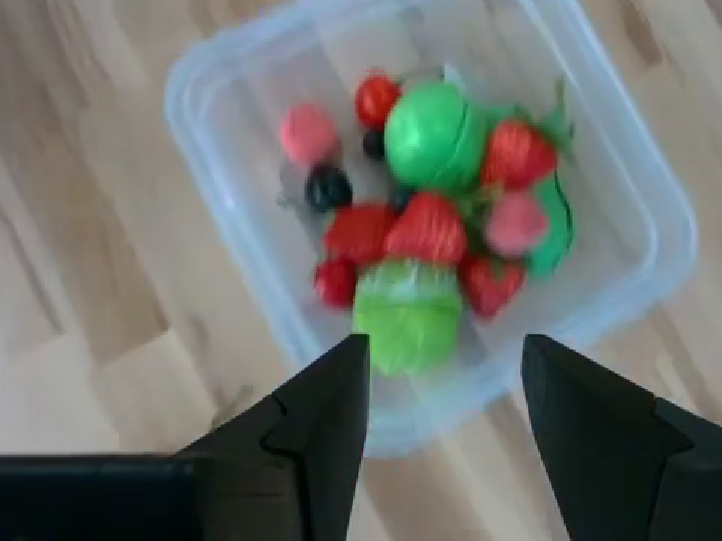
Q1. Depth to point (130, 441), please. Round it.
A1. ~0.24 m.

Q2. In this picture, how far from the camera is point (142, 411)? Round it.
A2. ~0.24 m.

Q3. What's the distance from my viewpoint to point (244, 60)? Round it.
A3. ~0.26 m.

Q4. What's the depth to point (17, 326)? Round it.
A4. ~0.24 m.

Q5. Checking: how far is point (130, 441) from point (527, 60)? Round it.
A5. ~0.28 m.

Q6. In this picture, how far from the camera is point (582, 347)? Round it.
A6. ~0.25 m.

Q7. Depth estimate for point (653, 169), please. Round it.
A7. ~0.26 m.

